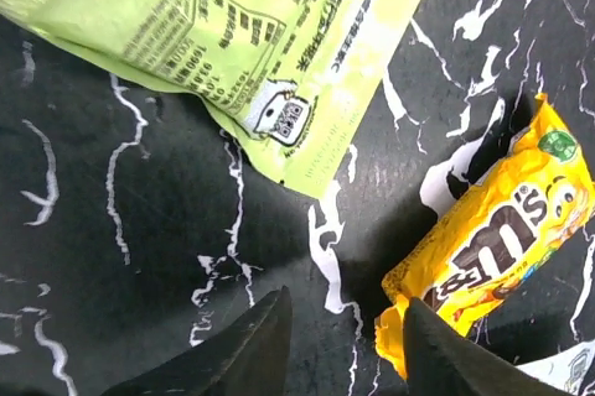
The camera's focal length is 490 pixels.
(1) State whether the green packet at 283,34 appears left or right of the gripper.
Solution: Going by the photo, left.
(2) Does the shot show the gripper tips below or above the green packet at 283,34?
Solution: The gripper tips appear below the green packet at 283,34 in the shot.
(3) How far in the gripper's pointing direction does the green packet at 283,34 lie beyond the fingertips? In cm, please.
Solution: The green packet at 283,34: 3.7cm.
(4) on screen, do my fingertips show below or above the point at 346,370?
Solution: The fingertips appear above the point at 346,370 in the photo.
